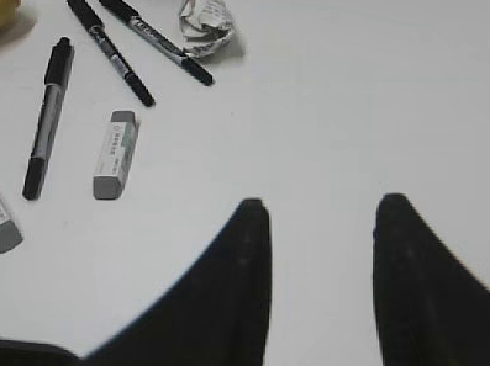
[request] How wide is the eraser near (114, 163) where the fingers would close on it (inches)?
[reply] 0.7 inches
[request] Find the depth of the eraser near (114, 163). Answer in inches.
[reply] 14.8 inches
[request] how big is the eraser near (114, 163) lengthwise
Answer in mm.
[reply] 61 millimetres
